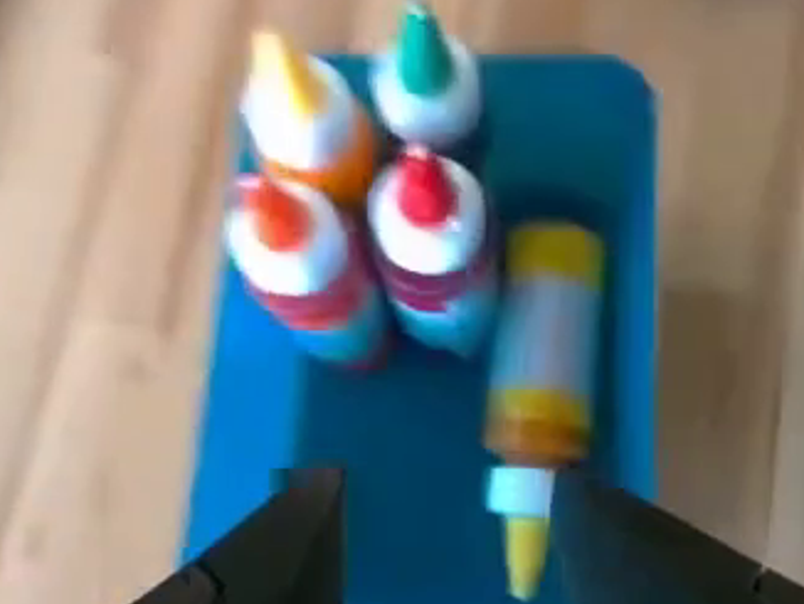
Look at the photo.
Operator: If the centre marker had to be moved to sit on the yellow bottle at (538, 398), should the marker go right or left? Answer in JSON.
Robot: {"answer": "right"}
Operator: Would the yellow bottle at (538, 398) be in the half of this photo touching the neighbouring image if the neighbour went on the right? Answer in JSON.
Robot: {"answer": "yes"}
